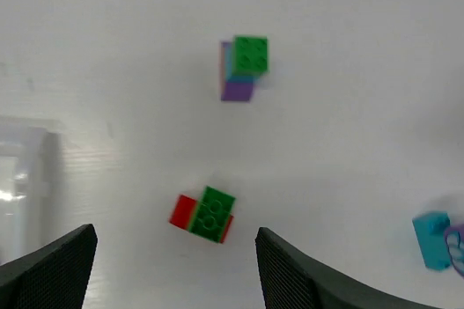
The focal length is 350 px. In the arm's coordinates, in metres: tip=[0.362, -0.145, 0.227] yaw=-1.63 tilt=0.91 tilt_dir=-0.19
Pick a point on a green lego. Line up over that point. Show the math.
Green lego: pixel (209, 221)
Spot straight below the gripper: (150, 211)
Gap right in the image ≈ 0.056 m
Gap up in the image ≈ -0.008 m
Image right, in the arm's axes = (cos(yaw), sin(yaw)) = (cos(-1.63), sin(-1.63)) = (-0.059, -0.998)
Image up, in the arm's axes = (-sin(yaw), cos(yaw)) = (0.998, -0.059)
Move = gap right · image right + gap up · image up = 0.056 · (-0.059, -0.998) + (-0.008) · (0.998, -0.059) = (-0.011, -0.055) m
Goal = tip + move = (0.362, -0.145) + (-0.011, -0.055) = (0.351, -0.200) m
Distance to move = √((-0.011)² + (-0.055)²) = 0.056 m
Already lined up (within 0.02 m)? 0.056 ≥ 0.02, so no
